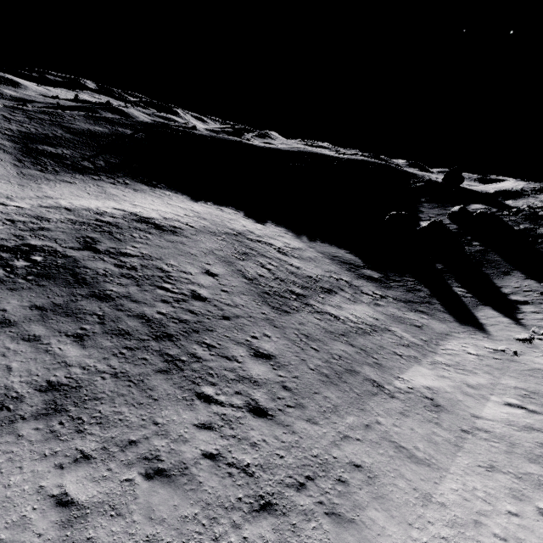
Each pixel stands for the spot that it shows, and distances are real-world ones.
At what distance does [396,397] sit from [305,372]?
478 cm

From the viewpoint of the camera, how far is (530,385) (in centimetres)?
1511

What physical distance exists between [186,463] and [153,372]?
4096 millimetres

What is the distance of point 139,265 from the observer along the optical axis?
18234 millimetres

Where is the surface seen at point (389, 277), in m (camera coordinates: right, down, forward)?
(11.56, 0.54, 26.52)

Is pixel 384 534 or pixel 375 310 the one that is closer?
pixel 384 534

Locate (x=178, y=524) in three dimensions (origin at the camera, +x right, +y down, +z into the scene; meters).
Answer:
(-2.57, 6.99, 7.50)

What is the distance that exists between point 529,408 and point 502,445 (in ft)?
12.1

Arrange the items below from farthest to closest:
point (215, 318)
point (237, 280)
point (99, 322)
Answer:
point (237, 280)
point (215, 318)
point (99, 322)

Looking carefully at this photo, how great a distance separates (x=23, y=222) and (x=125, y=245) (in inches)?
304

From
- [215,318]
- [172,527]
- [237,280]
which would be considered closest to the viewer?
[172,527]

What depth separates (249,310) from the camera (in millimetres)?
16828

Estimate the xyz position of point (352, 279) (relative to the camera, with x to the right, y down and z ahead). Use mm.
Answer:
(7428, 739, 24891)

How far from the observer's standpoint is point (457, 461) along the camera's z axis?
11.0m

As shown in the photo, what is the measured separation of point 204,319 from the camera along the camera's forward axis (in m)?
15.2

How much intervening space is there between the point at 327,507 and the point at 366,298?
630 inches

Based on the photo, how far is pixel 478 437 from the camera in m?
12.1

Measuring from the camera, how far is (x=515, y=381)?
15.5m

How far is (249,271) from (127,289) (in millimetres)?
8483

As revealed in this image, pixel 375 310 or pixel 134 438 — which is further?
pixel 375 310

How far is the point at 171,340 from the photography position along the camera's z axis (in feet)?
43.9

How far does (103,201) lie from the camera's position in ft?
91.9

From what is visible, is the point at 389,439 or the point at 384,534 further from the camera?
the point at 389,439
